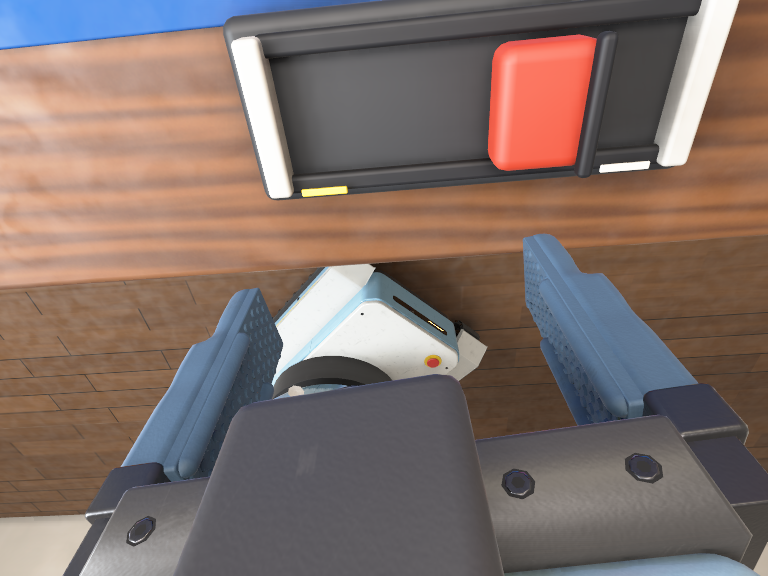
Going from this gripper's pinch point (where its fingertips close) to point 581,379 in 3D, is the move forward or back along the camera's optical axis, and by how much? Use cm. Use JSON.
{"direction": "back", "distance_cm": 4.9}

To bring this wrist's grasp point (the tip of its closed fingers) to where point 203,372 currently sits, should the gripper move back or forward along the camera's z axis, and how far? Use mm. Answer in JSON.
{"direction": "back", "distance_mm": 40}

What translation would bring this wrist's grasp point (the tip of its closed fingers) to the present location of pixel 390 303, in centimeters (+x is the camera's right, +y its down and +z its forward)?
(1.3, 3.6, 91.5)

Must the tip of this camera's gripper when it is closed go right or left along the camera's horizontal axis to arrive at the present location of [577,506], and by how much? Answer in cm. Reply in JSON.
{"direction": "right", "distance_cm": 2.3}

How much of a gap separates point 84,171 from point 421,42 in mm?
255

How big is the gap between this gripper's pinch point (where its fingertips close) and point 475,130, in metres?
0.156

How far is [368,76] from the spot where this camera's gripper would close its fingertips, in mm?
155

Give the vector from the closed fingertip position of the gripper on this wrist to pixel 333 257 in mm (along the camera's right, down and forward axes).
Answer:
(-45, -28, 193)

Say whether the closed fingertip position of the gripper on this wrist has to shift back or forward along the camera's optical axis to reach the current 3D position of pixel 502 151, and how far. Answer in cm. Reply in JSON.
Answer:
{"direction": "forward", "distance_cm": 7.7}

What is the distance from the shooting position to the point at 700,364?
4.779ft

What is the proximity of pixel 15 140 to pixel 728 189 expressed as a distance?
20.18 inches

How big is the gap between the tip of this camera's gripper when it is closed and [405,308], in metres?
0.955

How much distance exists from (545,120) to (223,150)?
0.212 m

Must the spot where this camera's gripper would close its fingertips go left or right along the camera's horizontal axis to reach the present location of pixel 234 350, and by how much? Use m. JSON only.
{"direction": "left", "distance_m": 0.048}

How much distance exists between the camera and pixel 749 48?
26.3cm

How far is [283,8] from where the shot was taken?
0.816ft

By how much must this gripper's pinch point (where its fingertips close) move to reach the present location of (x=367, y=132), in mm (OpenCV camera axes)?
(-14, -100, 109)

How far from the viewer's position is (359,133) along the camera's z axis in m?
0.267

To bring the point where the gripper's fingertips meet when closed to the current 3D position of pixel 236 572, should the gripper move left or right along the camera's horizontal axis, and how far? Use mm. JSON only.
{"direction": "left", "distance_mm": 17}

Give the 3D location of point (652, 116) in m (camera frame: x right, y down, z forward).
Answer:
(0.164, -0.105, 0.260)
